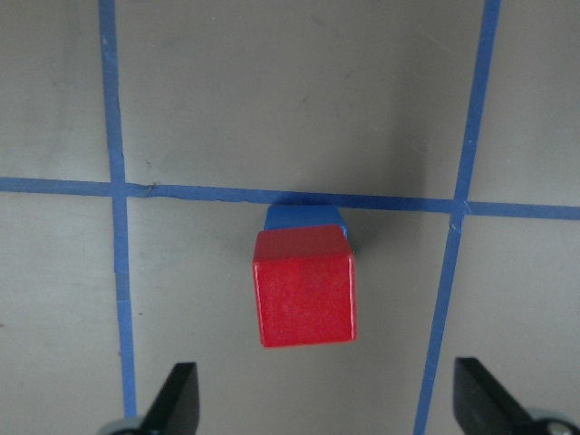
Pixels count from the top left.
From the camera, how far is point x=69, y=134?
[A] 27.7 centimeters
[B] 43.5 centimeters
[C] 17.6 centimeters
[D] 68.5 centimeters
[A]
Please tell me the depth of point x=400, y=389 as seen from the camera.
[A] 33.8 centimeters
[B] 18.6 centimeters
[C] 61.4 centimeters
[A]
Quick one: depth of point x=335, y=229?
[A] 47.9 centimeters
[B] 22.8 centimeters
[B]
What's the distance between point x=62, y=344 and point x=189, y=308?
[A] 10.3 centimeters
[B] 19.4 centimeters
[A]
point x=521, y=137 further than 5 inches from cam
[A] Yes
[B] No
[A]
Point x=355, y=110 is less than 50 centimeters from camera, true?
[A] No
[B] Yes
[B]
